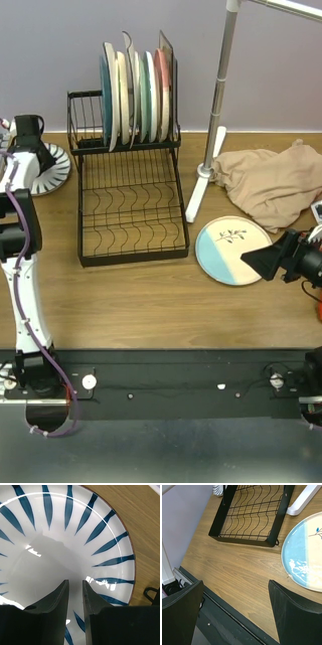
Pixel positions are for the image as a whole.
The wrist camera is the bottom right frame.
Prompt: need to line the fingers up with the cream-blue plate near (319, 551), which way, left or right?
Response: right

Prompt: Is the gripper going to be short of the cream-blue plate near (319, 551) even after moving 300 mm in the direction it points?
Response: No.

